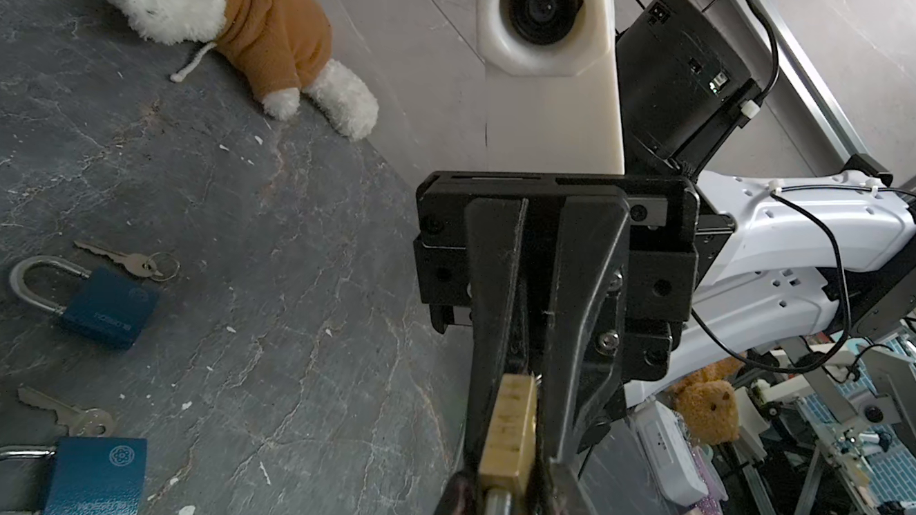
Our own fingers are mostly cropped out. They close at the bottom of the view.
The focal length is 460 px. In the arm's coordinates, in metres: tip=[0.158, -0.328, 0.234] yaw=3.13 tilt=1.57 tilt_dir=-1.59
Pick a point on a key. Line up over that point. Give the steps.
Key: pixel (64, 415)
Going straight down, the gripper lands: below the image
Error right in the image ≈ -0.095 m
Error up in the image ≈ 0.108 m
Image right, in the arm's axes = (cos(yaw), sin(yaw)) = (cos(3.13), sin(3.13)) = (-1.000, 0.012)
Image up, in the arm's axes = (-sin(yaw), cos(yaw)) = (-0.012, -1.000)
Move = error right × image right + error up × image up = -0.095 × (-1.000, 0.012) + 0.108 × (-0.012, -1.000) = (0.094, -0.109) m
Goal = tip + move = (0.158, -0.328) + (0.094, -0.109) = (0.252, -0.437) m
Distance to move = √(0.094² + (-0.109)²) = 0.144 m
Lined up before the move (within 0.02 m)? 0.144 ≥ 0.02, so no
